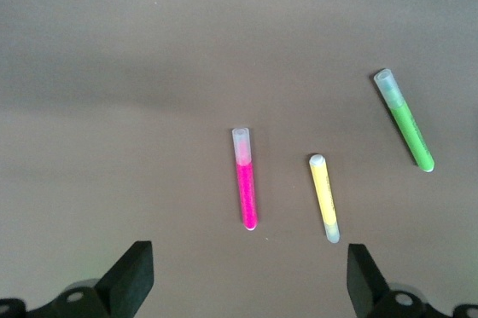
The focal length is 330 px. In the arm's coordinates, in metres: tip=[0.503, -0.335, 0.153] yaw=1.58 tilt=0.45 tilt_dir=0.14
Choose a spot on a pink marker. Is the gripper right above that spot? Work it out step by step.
Pink marker: pixel (240, 134)
Spot straight below the gripper: (246, 115)
Error right in the image ≈ -0.006 m
Error up in the image ≈ -0.017 m
Image right, in the arm's axes = (cos(yaw), sin(yaw)) = (cos(1.58), sin(1.58)) = (-0.009, 1.000)
Image up, in the arm's axes = (-sin(yaw), cos(yaw)) = (-1.000, -0.009)
Move = error right × image right + error up × image up = -0.006 × (-0.009, 1.000) + (-0.017) × (-1.000, -0.009) = (0.017, -0.006) m
Goal = tip + move = (0.503, -0.335) + (0.017, -0.006) = (0.520, -0.341) m
Length of the move = √(0.017² + (-0.006)²) = 0.018 m
Lined up (within 0.02 m)? 0.018 < 0.02, so yes
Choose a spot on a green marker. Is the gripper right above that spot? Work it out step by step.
Green marker: pixel (384, 79)
Spot straight below the gripper: (246, 115)
Error right in the image ≈ 0.122 m
Error up in the image ≈ 0.034 m
Image right, in the arm's axes = (cos(yaw), sin(yaw)) = (cos(1.58), sin(1.58)) = (-0.009, 1.000)
Image up, in the arm's axes = (-sin(yaw), cos(yaw)) = (-1.000, -0.009)
Move = error right × image right + error up × image up = 0.122 × (-0.009, 1.000) + 0.034 × (-1.000, -0.009) = (-0.035, 0.122) m
Goal = tip + move = (0.503, -0.335) + (-0.035, 0.122) = (0.468, -0.213) m
Length of the move = √((-0.035)² + 0.122²) = 0.127 m
Lined up (within 0.02 m)? 0.127 ≥ 0.02, so no
